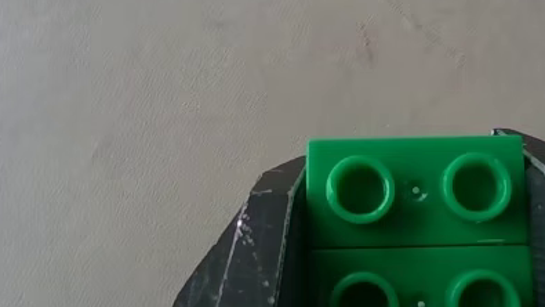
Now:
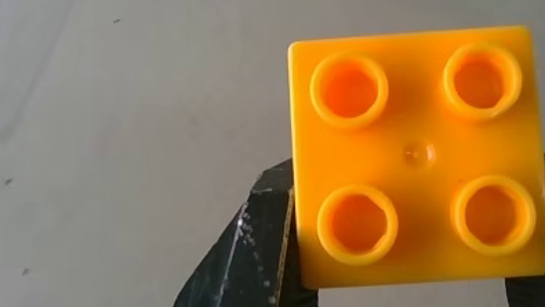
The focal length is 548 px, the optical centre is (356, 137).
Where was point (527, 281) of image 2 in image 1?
on the gripper
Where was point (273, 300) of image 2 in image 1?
on the gripper
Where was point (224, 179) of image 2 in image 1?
out of view
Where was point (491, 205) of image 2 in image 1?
moved
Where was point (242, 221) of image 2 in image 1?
on the gripper
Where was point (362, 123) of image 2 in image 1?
moved
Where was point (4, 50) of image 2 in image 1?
out of view
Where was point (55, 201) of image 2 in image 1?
out of view
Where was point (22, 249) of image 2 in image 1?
out of view
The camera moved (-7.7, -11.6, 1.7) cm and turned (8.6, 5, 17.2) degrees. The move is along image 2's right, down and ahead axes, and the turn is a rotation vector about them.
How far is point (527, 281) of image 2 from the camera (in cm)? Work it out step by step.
In image 1: it moves with the camera, so can't triangulate
Estimated depth ≈ 8.0 cm
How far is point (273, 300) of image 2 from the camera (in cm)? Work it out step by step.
In image 1: it moves with the camera, so can't triangulate
Estimated depth ≈ 6.2 cm
